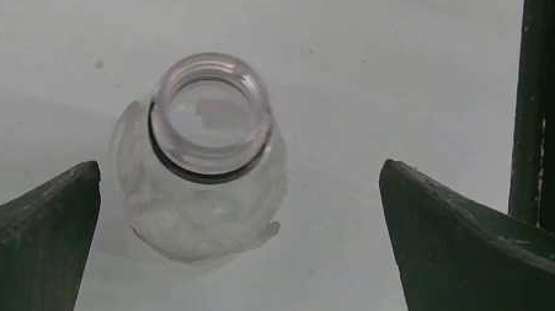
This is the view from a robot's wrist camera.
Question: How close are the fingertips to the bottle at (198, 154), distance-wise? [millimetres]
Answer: It's 41 millimetres.

